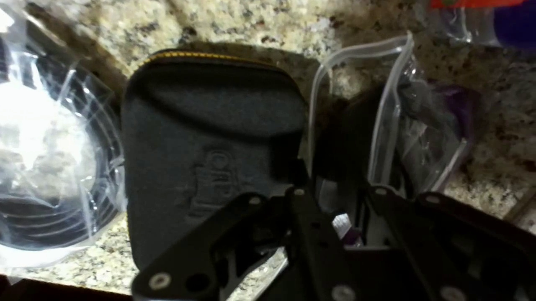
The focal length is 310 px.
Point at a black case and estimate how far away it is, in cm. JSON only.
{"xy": [212, 108], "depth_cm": 15.1}
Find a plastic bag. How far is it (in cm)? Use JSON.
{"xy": [62, 178], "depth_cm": 20.2}
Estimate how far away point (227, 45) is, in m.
0.195
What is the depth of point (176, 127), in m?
0.151
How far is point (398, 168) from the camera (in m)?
0.171
